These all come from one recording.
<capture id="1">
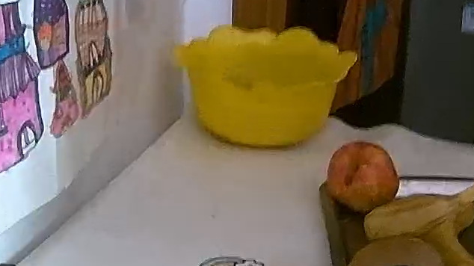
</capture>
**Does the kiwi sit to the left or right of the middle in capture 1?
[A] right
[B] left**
[A]

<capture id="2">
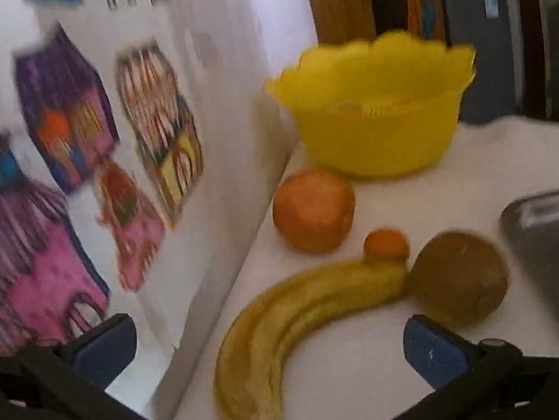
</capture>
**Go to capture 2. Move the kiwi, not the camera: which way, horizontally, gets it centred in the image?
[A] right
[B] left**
[B]

